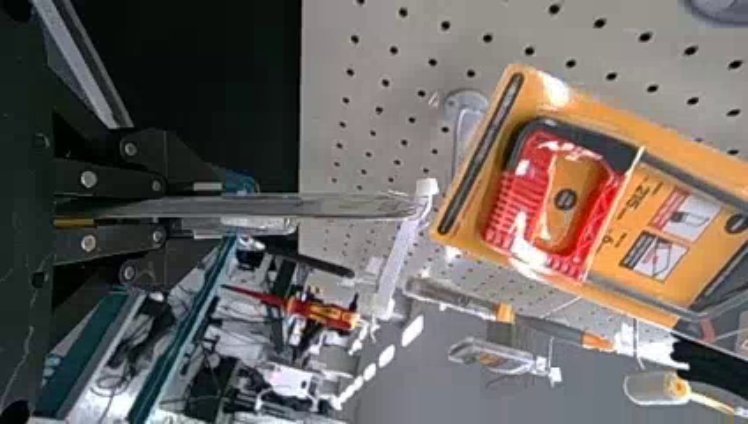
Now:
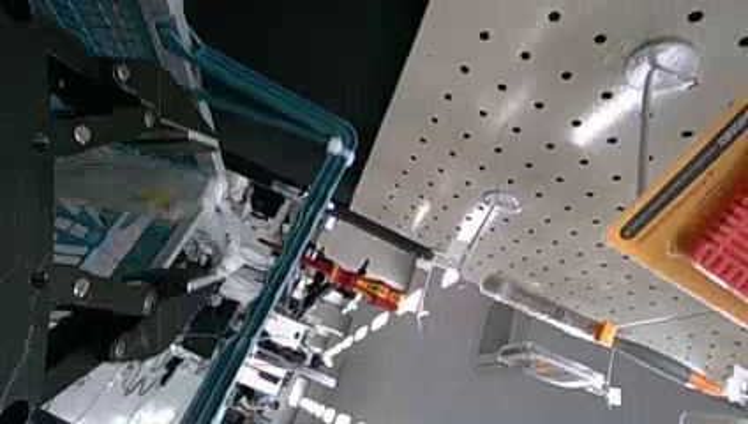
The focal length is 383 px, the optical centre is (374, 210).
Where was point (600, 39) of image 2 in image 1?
[421, 93]
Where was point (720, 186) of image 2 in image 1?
[489, 188]
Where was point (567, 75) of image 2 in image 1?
[412, 119]
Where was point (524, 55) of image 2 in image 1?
[378, 110]
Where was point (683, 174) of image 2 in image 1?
[463, 183]
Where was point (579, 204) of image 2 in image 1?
hidden
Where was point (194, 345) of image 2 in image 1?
[197, 409]
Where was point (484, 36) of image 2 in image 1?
[345, 100]
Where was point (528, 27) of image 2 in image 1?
[372, 91]
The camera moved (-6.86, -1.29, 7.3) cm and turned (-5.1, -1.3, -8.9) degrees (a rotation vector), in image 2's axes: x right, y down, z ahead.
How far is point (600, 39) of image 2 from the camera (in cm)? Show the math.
Match in image 1: (421, 93)
Lens distortion: small
Without the rotation = (421, 93) rotated by (5.1, 1.3, 8.9) degrees = (452, 64)
Shift in x = 452 − 600 = -148 px
Pixels from centre = 452 − 374 = 78 px
Depth = (focal length × move right − pixels from centre × move ahead) ÷ shift = (383 × (-6.86) − 78 × 7.3) ÷ (-148) = (-2627.38 − 569.4) ÷ (-148) = -3196.78 ÷ (-148) = 21.6 cm
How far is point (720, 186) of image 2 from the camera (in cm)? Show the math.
Match in image 1: (489, 188)
Lens distortion: small
Without the rotation = (489, 188) rotated by (5.1, 1.3, 8.9) degrees = (504, 172)
Shift in x = 504 − 720 = -216 px
Pixels from centre = 504 − 374 = 130 px
Depth = (focal length × move right − pixels from centre × move ahead) ÷ shift = (383 × (-6.86) − 130 × 7.3) ÷ (-216) = (-2627.38 − 949) ÷ (-216) = -3576.38 ÷ (-216) = 16.6 cm
